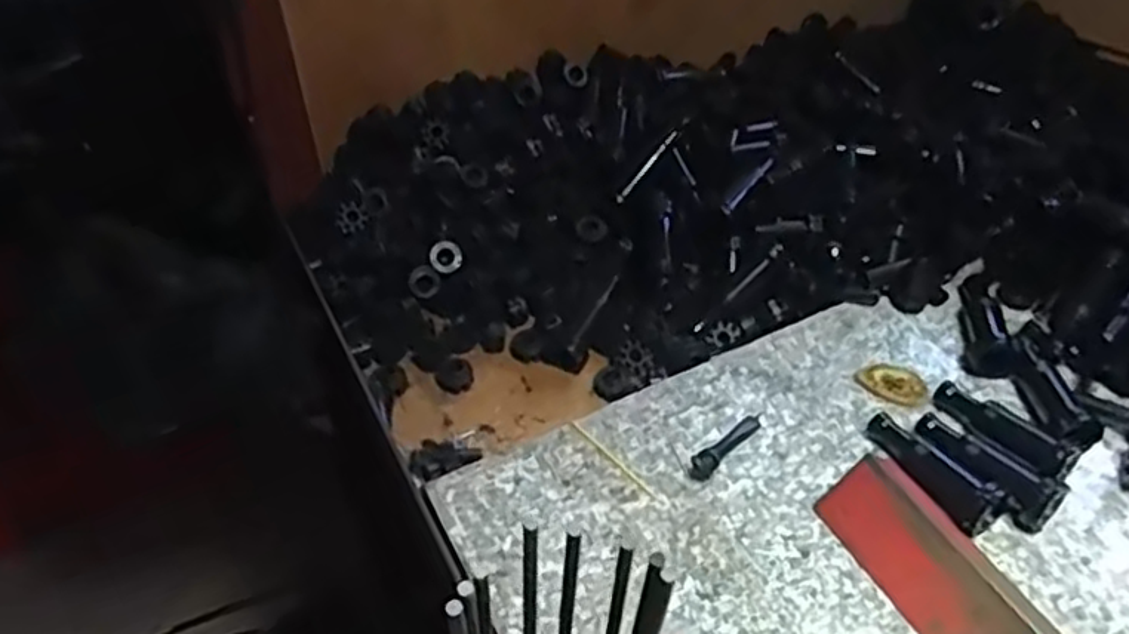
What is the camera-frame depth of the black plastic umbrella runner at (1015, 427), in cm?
40.8
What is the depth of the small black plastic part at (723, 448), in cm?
40.8
